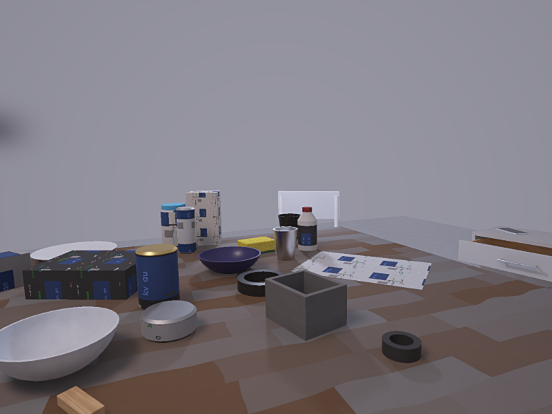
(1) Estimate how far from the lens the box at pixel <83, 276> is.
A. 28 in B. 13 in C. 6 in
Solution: A
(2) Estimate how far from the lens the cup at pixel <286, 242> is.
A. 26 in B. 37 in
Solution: B
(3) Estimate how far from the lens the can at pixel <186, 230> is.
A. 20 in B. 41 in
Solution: B
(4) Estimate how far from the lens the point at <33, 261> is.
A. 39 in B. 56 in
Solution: A
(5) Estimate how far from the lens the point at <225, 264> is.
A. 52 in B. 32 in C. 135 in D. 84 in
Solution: B
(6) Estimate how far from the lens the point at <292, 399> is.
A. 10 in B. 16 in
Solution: B
